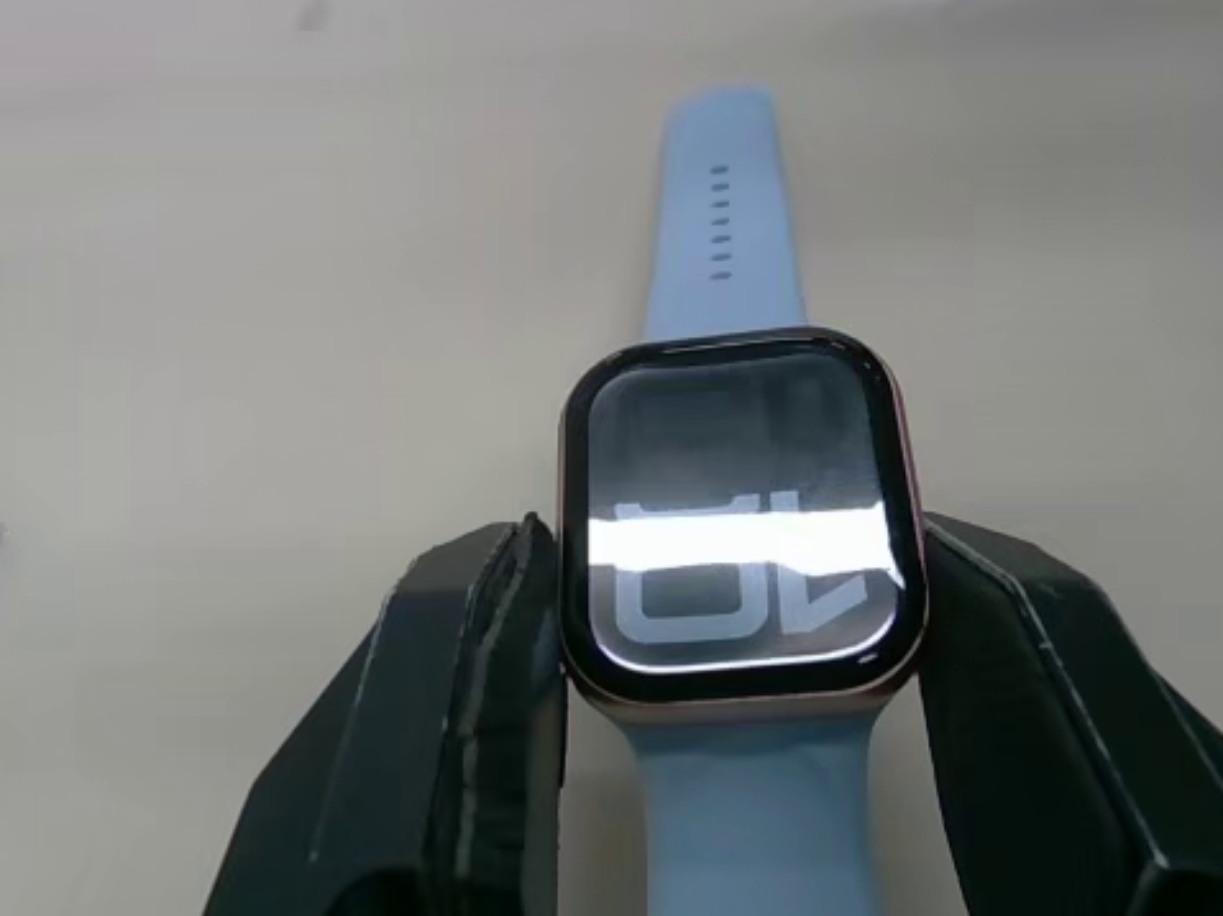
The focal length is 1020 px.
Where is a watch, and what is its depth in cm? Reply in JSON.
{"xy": [740, 589], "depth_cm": 9.3}
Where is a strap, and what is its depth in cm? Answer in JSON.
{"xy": [725, 275], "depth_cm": 14.5}
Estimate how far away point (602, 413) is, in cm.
10.8
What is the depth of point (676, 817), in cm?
9.3
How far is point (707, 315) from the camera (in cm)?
13.8
